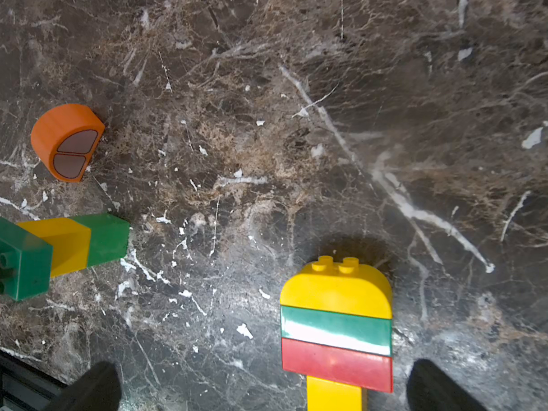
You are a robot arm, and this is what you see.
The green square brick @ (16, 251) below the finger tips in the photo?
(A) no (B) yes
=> (A)
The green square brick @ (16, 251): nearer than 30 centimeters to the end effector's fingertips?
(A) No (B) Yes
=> (B)
